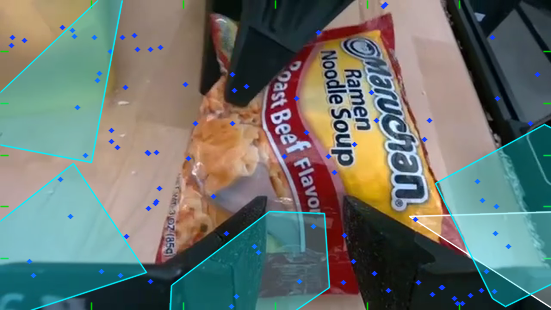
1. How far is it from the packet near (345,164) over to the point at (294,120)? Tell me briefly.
Close to 3.0 centimetres.
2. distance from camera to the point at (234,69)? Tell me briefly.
11.7 centimetres.
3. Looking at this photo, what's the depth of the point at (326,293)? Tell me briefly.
About 12.4 centimetres from the camera.
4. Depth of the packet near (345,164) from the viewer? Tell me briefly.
Roughly 11.8 centimetres.
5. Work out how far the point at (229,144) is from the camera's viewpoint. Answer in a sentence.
The point at (229,144) sits about 12.3 centimetres away.
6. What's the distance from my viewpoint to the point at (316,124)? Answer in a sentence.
The camera is 12.6 centimetres from the point at (316,124).
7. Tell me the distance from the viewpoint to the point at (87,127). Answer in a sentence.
I'd estimate 15.2 centimetres.
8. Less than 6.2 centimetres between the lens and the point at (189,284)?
yes
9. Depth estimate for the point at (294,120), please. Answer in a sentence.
It's roughly 12.7 centimetres from the lens.
